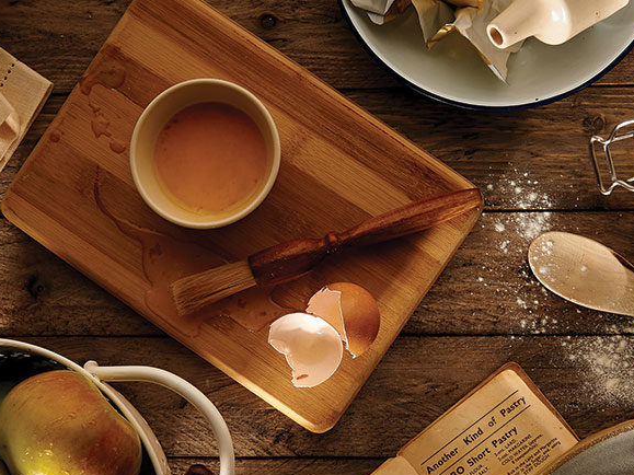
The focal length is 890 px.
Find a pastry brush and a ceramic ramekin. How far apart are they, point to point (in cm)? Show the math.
Pastry brush: pixel (314, 252), depth ≈ 52.5 cm
Ceramic ramekin: pixel (164, 116), depth ≈ 53.4 cm
Gap in the image plane ≈ 12.1 cm
Depth gap = 53.4 - 52.5 = 0.9 cm
Straight-line distance = √(gap in the image plane² + depth gap²) = √(12.1² + 0.9²) = 12.1 cm
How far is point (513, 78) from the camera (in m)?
0.538
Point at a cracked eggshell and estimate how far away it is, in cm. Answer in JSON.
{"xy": [307, 347], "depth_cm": 52.5}
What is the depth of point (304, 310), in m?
0.543
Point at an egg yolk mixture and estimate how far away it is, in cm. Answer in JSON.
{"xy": [210, 158], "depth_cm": 53.9}
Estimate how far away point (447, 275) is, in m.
0.561
